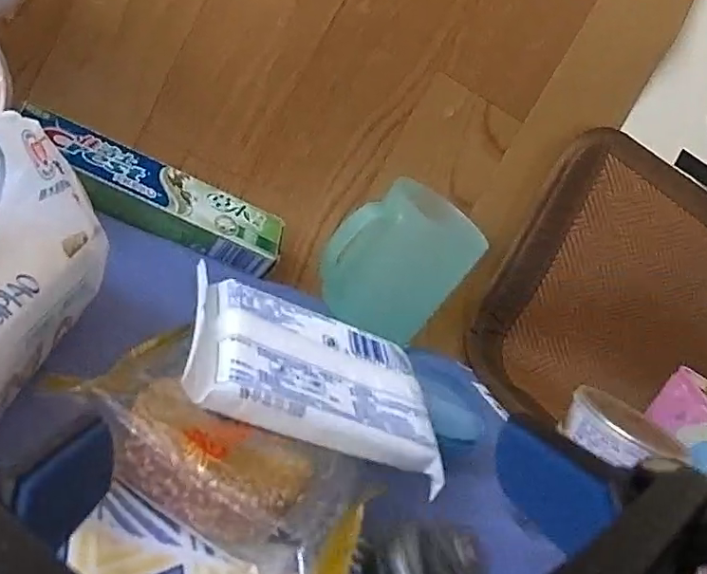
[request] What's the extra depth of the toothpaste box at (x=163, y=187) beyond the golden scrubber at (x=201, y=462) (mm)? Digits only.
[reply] 240
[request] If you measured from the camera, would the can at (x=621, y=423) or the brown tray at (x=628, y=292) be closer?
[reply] can
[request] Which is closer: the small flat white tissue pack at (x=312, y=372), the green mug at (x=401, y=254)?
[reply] small flat white tissue pack
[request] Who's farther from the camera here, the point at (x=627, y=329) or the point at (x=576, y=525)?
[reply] point at (x=627, y=329)
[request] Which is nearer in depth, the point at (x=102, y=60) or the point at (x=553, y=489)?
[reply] point at (x=553, y=489)
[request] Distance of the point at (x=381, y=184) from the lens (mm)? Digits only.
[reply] 535
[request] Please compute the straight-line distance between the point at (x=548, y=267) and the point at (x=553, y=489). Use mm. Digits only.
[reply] 463
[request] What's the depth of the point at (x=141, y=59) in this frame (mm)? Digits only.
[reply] 458
